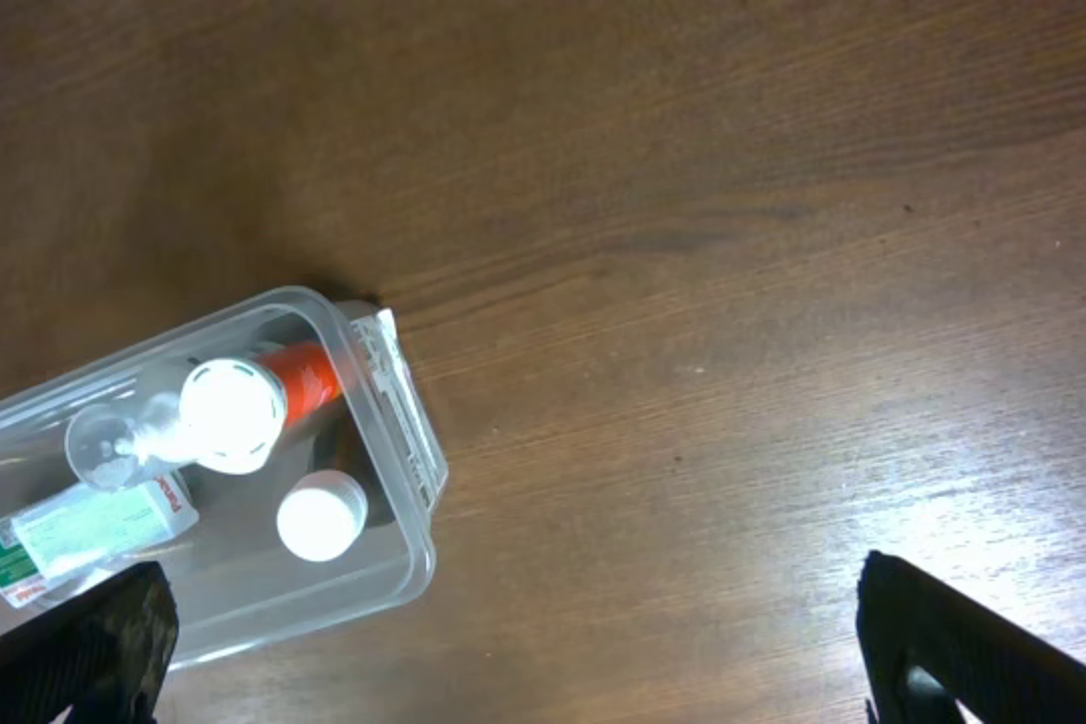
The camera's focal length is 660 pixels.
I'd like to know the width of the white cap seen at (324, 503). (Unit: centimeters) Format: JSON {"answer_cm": 3.4}
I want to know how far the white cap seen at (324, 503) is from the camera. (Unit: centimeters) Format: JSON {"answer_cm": 23.9}
